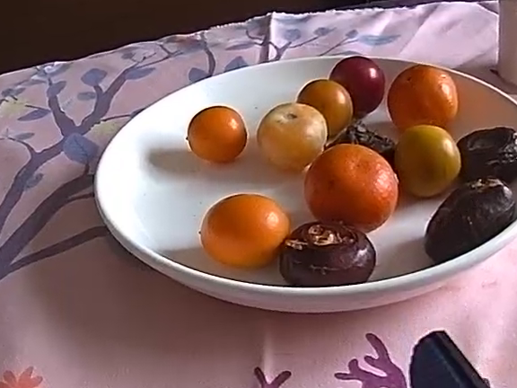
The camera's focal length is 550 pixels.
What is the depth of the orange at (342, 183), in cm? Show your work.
Actual size: about 4.5 cm
Opposite edges: (305, 175), (397, 195)
Apparent size = sqrt((397 - 305)^2 + (195 - 175)^2) = 94 px
Depth = focal length * actual size / apparent size = 550 * 4.5 / 94 = 26.3 cm
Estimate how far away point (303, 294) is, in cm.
20.0
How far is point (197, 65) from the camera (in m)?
0.50
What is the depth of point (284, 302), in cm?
20.8
